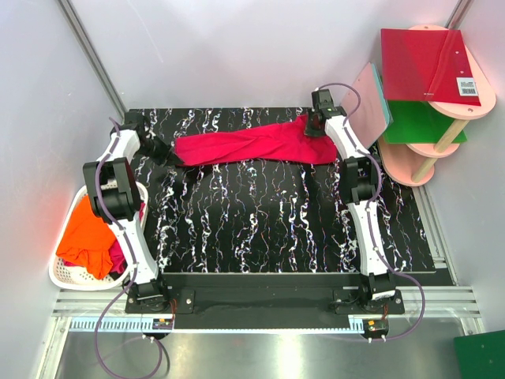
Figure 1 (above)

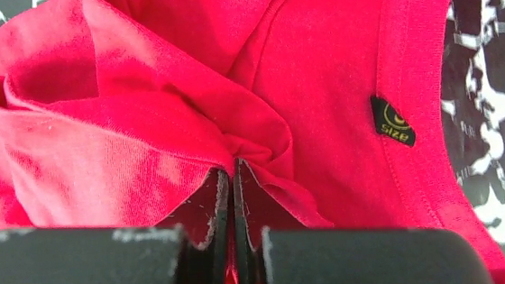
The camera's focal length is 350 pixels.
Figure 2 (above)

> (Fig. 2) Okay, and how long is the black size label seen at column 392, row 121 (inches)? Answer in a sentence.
Lengthwise, the black size label seen at column 392, row 121 comes in at around 0.9 in.
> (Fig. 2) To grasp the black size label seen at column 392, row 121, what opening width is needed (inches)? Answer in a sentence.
The black size label seen at column 392, row 121 measures 0.4 in across.
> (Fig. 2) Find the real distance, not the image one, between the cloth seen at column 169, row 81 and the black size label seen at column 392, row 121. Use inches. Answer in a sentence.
Going straight from the cloth seen at column 169, row 81 to the black size label seen at column 392, row 121 covers 3.5 in.
